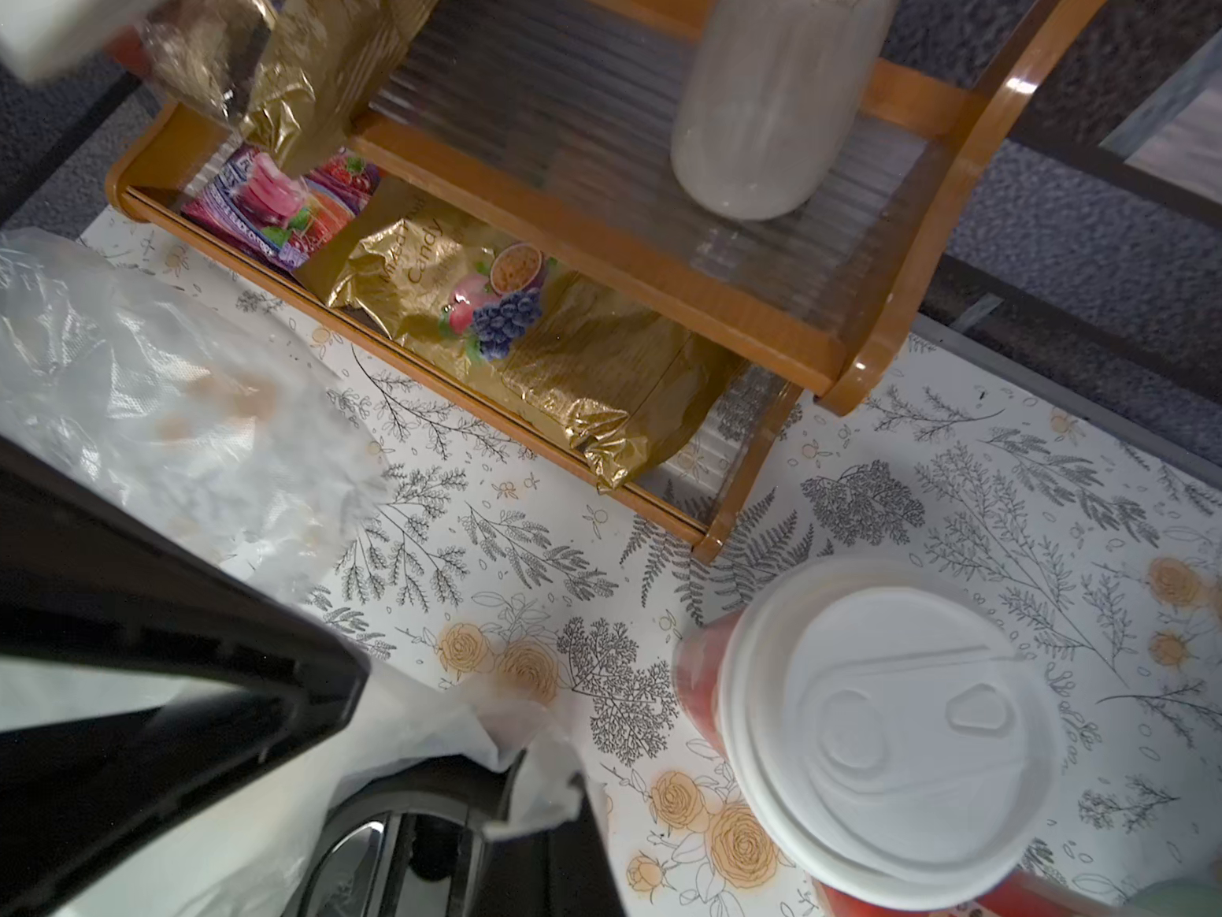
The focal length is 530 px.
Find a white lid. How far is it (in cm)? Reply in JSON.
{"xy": [890, 720], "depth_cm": 14.6}
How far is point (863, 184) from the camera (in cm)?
21.8
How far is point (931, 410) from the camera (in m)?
0.357
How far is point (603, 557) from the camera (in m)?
0.339
